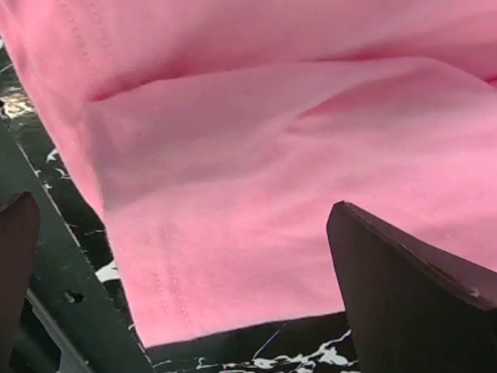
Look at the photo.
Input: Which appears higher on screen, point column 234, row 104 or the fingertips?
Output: In the shot, point column 234, row 104 appears higher than the fingertips.
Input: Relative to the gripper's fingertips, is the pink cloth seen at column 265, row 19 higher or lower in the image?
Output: The pink cloth seen at column 265, row 19 is higher in the image.
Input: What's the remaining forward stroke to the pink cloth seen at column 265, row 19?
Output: 4.3 centimeters ahead.
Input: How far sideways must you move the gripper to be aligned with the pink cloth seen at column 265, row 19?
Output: Around 2.6 centimeters to the right.
